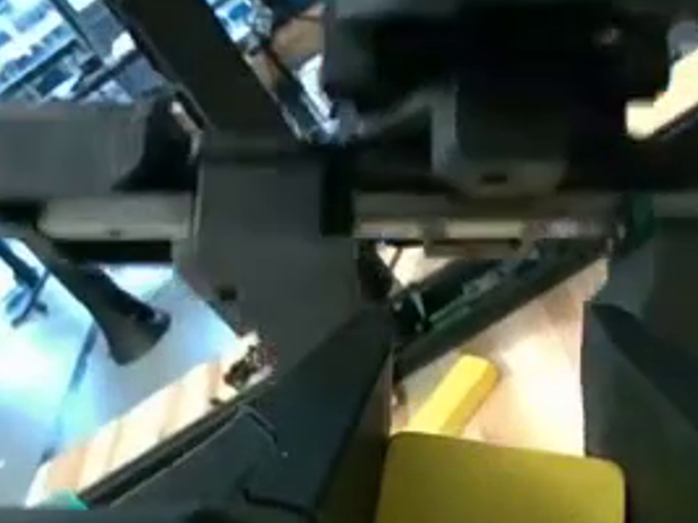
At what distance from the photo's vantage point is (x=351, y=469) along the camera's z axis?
72mm

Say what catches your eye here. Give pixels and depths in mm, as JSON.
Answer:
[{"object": "yellow block", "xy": [500, 519], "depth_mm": 90}]

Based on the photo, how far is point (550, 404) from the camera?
49.1 cm

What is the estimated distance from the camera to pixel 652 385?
79 millimetres

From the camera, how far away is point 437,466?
92 millimetres

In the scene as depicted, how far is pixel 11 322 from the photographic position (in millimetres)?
4344

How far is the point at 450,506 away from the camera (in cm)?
9.1

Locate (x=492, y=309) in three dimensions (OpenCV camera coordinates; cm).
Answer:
(9.9, 3.3, 57.8)

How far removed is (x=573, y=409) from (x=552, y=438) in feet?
0.070

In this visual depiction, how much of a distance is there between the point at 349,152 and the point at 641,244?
55 mm

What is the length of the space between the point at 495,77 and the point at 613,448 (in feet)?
0.232

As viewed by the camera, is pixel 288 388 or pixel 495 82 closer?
pixel 288 388

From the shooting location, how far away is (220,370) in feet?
2.562

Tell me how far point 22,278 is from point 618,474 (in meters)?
4.646

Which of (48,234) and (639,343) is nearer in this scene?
(639,343)

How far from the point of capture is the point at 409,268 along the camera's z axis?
0.651 meters

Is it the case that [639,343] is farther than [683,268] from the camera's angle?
No

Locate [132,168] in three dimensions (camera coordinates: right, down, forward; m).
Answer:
(-0.036, -0.016, 0.146)
